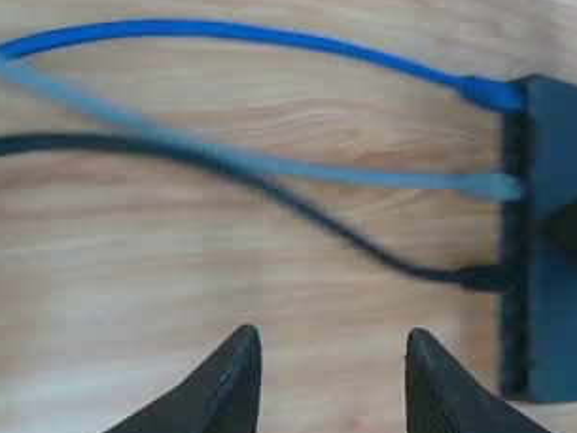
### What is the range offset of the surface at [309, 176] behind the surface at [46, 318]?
about 5.9 cm

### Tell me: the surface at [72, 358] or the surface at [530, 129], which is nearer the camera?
the surface at [72, 358]

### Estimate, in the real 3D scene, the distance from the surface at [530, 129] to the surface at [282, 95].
about 12.5 cm

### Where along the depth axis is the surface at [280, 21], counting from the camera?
about 30.8 cm

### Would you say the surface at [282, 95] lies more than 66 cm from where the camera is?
no

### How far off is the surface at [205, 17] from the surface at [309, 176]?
about 7.4 cm

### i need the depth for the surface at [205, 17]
about 29.0 cm

